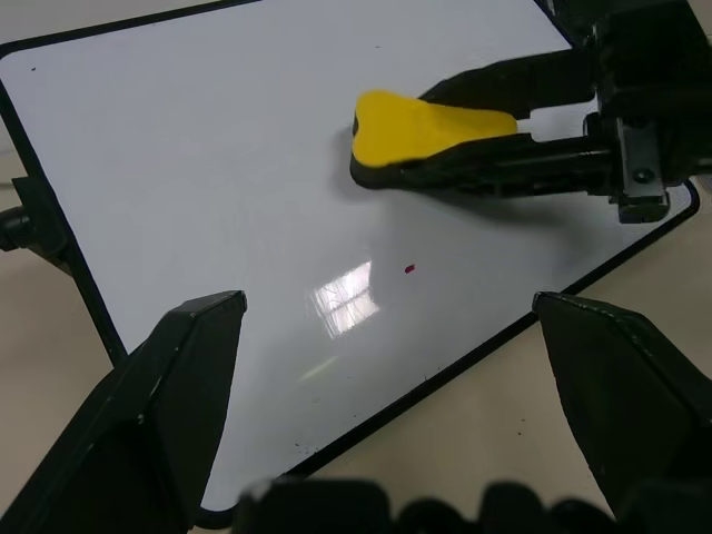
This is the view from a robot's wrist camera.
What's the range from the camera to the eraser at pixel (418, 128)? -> approximately 168 millimetres
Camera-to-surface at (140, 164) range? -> approximately 162 millimetres
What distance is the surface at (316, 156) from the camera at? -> approximately 183 millimetres
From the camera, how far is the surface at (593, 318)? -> approximately 80 millimetres
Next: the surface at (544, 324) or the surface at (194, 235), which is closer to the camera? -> the surface at (544, 324)
